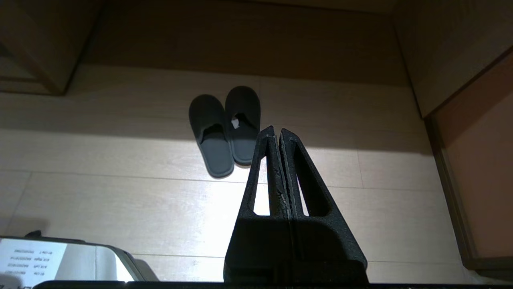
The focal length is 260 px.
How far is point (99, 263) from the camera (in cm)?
40.5
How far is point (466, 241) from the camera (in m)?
0.701
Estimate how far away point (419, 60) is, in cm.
90.5
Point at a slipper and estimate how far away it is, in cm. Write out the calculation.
Pixel: (207, 117)
Edges: (196, 140), (226, 132)
Span in pixels = sqrt((226 - 196)^2 + (140 - 132)^2) = 31 px
Physical span: about 9.1 cm
Depth = focal length * physical span / span in pixels = 260 * 9.1 / 31 = 76.3 cm
